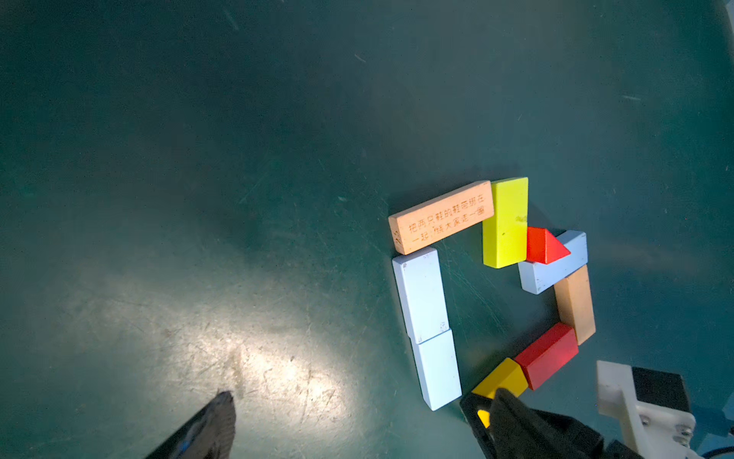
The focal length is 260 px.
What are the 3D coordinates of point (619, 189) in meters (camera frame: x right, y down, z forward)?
(0.240, -0.041, 0.241)

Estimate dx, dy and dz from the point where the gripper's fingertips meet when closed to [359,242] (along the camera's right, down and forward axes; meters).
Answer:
(-0.003, -0.046, 0.077)

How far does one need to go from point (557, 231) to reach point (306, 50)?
239 mm

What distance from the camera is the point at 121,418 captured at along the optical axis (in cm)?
14.8

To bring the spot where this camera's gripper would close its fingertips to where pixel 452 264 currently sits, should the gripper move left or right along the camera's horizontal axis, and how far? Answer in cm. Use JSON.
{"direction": "right", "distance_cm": 6.7}

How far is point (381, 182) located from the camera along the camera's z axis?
169 millimetres

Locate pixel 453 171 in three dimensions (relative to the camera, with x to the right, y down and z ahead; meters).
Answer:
(0.063, -0.043, 0.184)

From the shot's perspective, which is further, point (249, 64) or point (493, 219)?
point (493, 219)

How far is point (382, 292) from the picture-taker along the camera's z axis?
18.5cm

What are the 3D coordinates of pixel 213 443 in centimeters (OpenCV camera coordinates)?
(-4.6, 5.9, 7.8)

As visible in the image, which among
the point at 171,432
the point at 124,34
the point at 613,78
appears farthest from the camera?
the point at 613,78

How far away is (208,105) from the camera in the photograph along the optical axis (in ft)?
0.435

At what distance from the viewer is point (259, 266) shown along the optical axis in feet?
0.509

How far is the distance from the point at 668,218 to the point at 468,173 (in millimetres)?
265

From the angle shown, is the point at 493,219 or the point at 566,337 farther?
the point at 566,337

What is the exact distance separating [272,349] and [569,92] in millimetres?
285

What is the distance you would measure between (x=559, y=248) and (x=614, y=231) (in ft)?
0.387

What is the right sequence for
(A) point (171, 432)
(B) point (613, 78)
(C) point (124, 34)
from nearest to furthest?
(C) point (124, 34)
(A) point (171, 432)
(B) point (613, 78)

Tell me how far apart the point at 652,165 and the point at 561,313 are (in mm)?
164

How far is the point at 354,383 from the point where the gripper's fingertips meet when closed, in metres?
0.111

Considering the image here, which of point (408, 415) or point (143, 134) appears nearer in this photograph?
point (143, 134)

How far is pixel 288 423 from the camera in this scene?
182mm

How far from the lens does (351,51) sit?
5.84 inches

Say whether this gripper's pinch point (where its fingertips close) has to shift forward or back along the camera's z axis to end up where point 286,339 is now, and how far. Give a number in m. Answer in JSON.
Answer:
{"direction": "forward", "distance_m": 0.074}

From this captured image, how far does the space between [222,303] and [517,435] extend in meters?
0.152

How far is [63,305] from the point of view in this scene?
0.130m

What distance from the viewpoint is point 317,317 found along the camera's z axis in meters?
0.173
